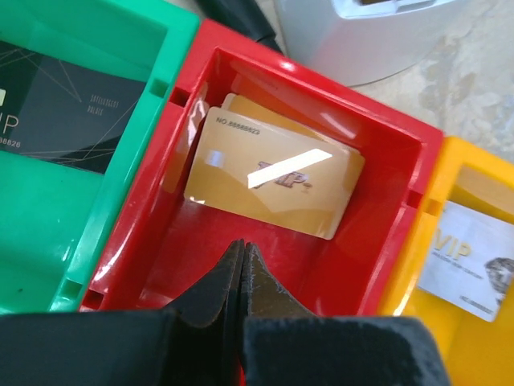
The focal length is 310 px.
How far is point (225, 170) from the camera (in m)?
0.174
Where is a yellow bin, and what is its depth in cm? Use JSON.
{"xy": [474, 169], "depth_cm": 14.5}
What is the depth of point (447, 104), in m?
0.226
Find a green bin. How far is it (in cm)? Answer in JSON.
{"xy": [97, 226], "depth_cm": 12.6}
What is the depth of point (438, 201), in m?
0.141
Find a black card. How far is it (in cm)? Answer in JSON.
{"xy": [65, 105], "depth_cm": 16.9}
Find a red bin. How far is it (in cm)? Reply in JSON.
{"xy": [321, 84], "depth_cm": 13.5}
